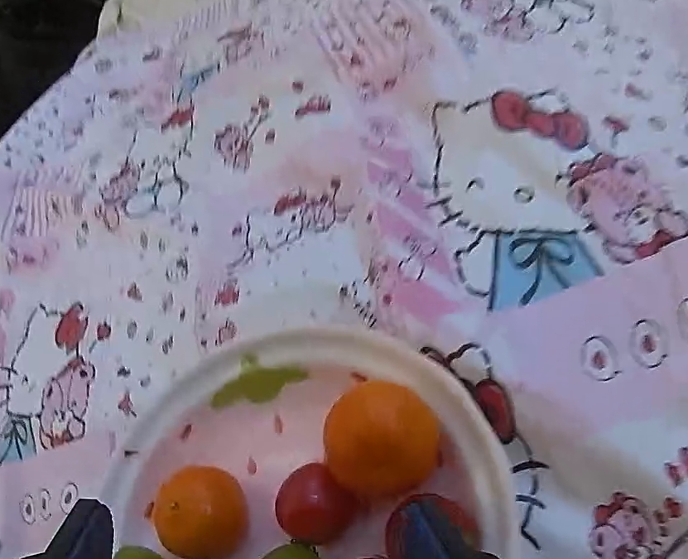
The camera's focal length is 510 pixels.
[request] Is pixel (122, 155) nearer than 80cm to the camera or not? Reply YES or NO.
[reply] YES
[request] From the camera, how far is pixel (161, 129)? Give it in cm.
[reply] 42.1cm
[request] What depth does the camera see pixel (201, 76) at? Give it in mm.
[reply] 444mm
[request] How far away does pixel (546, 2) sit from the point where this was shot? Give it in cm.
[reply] 29.9cm
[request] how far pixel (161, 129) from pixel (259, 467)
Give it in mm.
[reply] 321mm
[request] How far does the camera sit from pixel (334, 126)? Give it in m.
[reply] 0.319m
